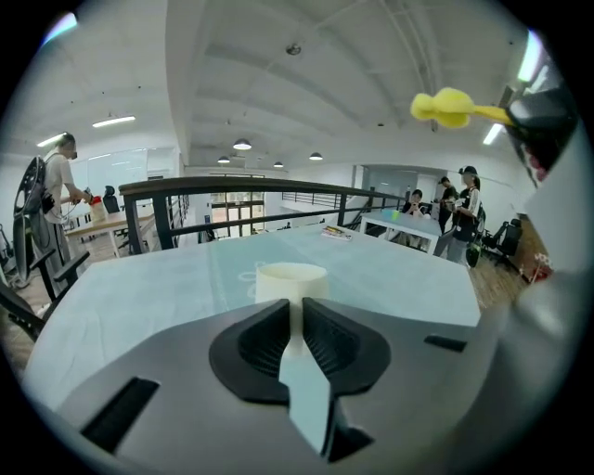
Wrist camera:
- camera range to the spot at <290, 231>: 68.9 centimeters.
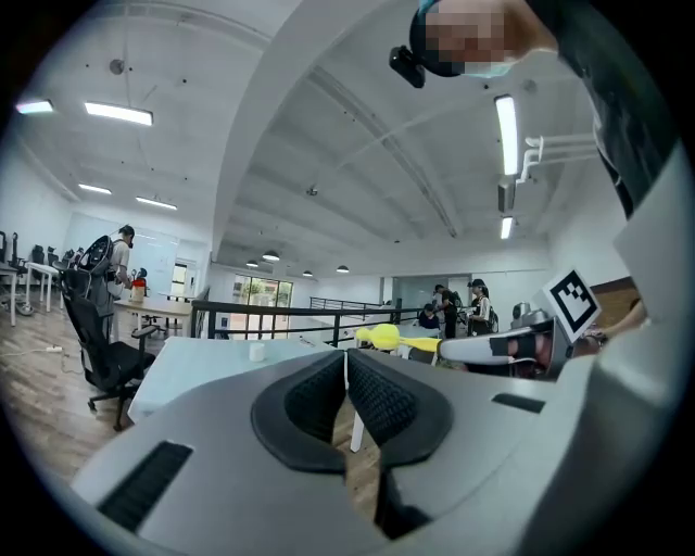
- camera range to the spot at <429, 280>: 603.5 centimeters.
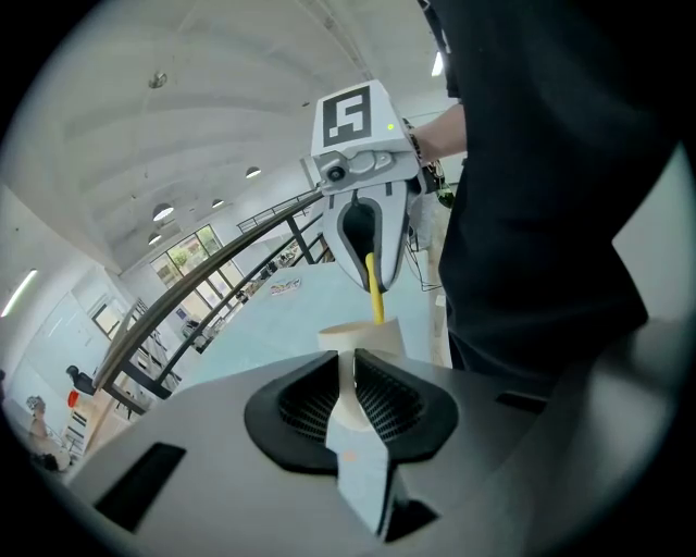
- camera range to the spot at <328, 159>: 13.4 centimeters.
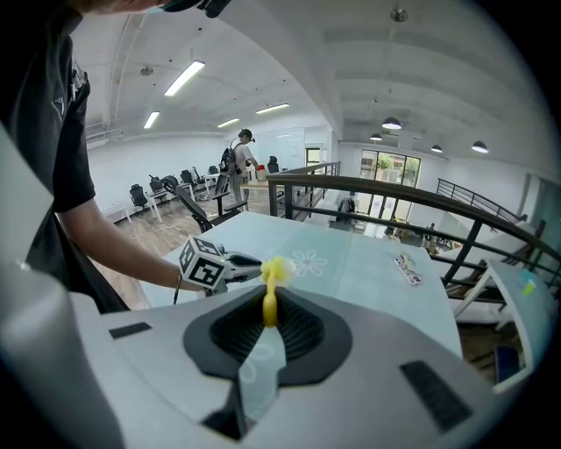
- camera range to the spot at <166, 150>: 396.5 centimeters.
